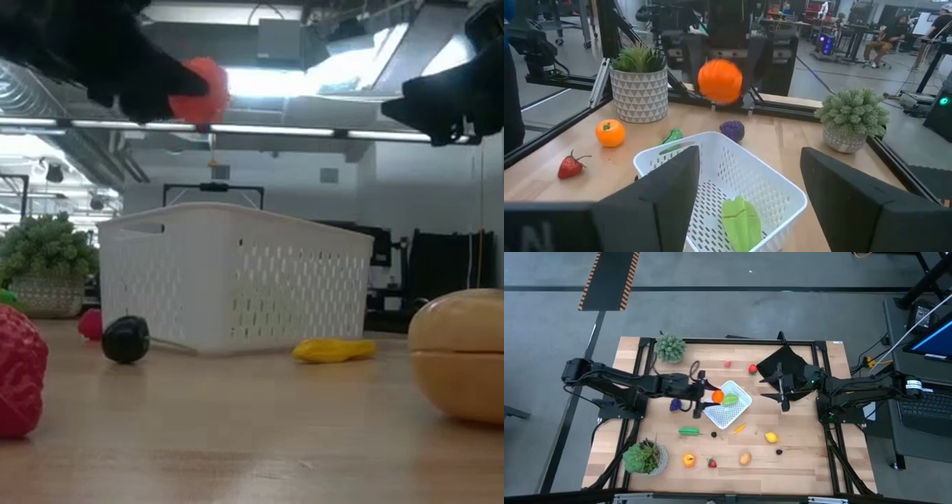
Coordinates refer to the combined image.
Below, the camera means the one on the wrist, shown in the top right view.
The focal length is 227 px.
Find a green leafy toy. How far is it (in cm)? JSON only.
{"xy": [740, 221], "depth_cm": 28.6}
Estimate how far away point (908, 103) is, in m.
3.491
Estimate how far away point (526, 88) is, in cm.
270.8
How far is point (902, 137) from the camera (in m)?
2.681
